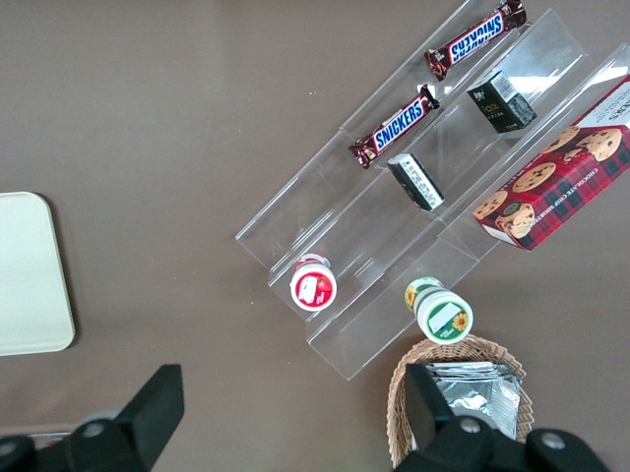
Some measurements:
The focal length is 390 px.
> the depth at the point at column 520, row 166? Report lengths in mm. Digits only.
555
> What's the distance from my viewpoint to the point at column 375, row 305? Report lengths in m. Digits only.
0.569
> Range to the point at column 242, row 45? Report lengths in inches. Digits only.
22.1
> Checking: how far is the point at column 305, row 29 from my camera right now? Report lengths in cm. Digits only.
56.0
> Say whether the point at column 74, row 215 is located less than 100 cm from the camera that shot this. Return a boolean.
true
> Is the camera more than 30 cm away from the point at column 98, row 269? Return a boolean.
true
